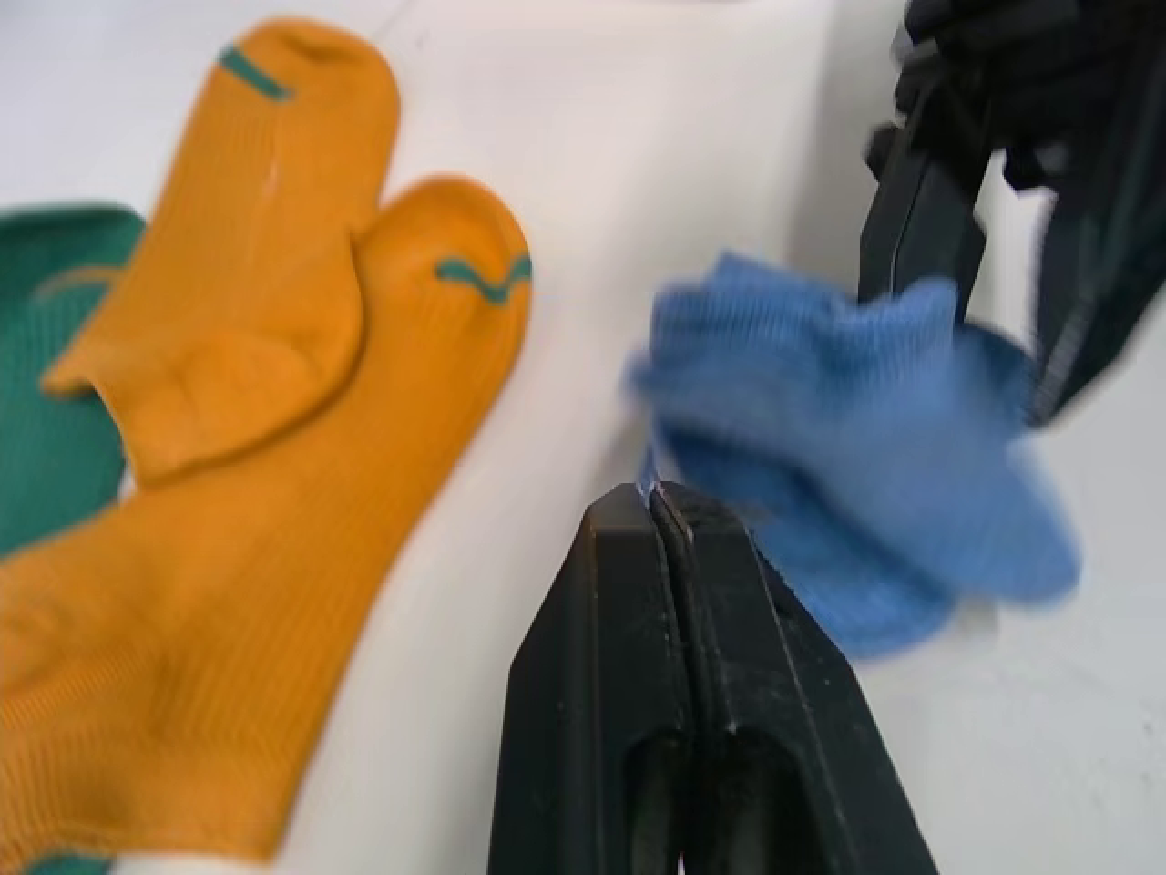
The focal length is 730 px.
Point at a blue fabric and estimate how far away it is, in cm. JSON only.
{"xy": [860, 429], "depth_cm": 12.4}
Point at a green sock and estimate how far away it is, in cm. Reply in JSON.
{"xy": [62, 254], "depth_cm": 23.7}
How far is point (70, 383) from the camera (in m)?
0.204
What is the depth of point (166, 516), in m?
0.183
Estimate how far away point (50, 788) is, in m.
0.139
